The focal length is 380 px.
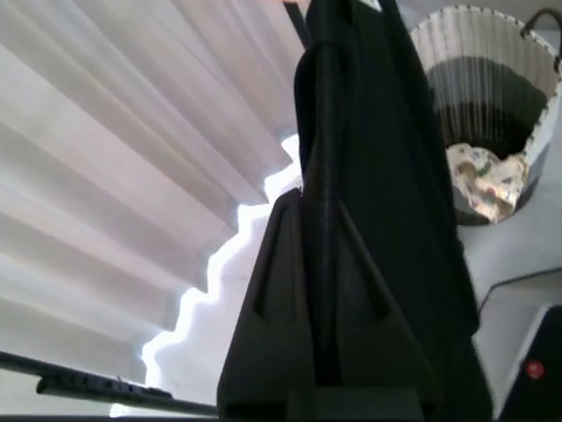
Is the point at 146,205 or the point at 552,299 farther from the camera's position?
the point at 146,205

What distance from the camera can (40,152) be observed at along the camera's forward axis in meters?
0.901

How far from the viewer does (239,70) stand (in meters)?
1.227

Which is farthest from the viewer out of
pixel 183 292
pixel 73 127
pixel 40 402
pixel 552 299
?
pixel 183 292

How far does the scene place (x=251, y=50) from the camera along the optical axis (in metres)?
1.227

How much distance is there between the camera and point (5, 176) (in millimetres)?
865

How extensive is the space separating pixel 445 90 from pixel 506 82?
16.4 centimetres

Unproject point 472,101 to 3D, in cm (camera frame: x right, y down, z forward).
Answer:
(56.5, -32.4, 113.0)

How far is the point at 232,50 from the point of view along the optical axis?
1177mm

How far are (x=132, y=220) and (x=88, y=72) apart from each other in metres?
0.451

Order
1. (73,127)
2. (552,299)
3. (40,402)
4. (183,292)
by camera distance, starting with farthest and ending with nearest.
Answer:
(183,292) → (40,402) → (73,127) → (552,299)

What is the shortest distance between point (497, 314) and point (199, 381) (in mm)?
919

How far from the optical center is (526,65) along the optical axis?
2.873 feet

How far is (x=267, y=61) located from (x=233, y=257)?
0.710 m

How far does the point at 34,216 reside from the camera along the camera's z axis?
0.950 metres

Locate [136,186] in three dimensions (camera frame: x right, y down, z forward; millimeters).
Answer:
(-434, -72, 1128)

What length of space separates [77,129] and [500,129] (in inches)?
46.30

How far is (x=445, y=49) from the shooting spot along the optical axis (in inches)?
40.90

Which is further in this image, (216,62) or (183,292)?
(183,292)

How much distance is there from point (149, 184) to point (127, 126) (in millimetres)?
196

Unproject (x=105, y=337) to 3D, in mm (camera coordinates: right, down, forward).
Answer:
(-588, 423, 1254)

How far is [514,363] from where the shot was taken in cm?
71.2
